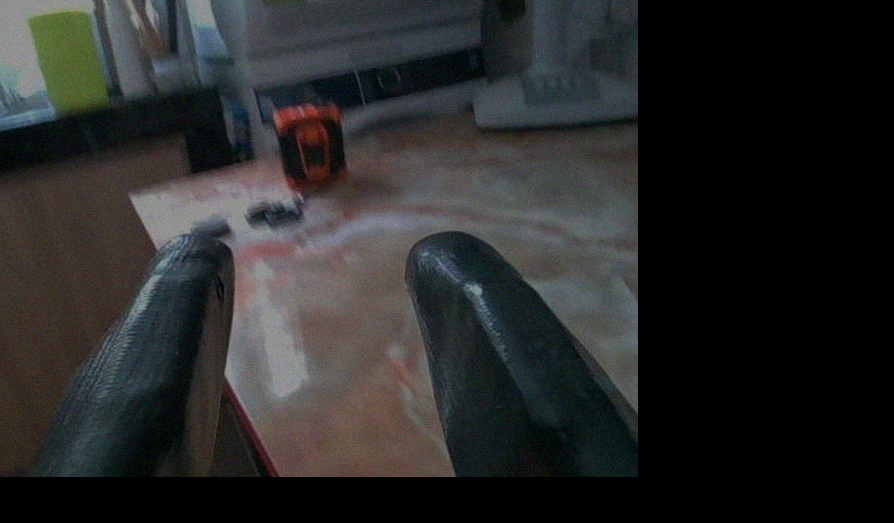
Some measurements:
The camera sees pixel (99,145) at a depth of 0.984m.
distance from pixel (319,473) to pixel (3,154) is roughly 0.929m
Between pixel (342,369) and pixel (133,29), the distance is 0.927m.
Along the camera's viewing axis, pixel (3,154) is 0.924m out.
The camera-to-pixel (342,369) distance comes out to 0.320m.
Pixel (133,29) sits 1.006m from the camera.
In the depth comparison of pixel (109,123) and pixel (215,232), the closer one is pixel (215,232).
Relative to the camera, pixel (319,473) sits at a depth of 0.249m.
